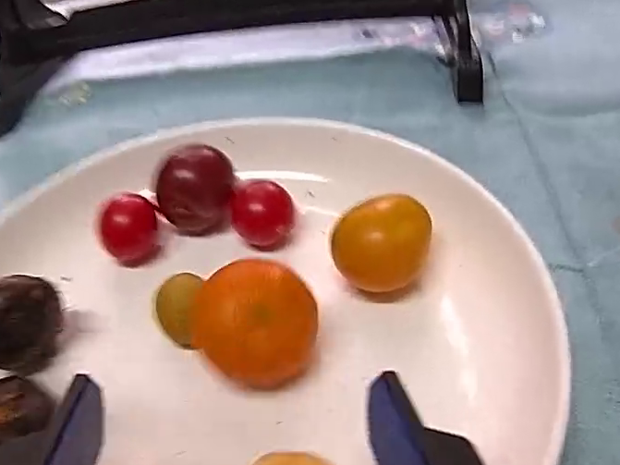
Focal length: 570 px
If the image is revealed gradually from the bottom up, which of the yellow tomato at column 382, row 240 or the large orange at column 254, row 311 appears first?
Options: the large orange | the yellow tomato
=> the large orange
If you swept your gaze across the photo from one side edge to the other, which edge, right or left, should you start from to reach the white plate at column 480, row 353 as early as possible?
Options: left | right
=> right
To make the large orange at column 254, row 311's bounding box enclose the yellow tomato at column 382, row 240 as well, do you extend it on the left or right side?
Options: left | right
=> right
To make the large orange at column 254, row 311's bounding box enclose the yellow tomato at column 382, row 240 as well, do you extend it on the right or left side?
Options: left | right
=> right
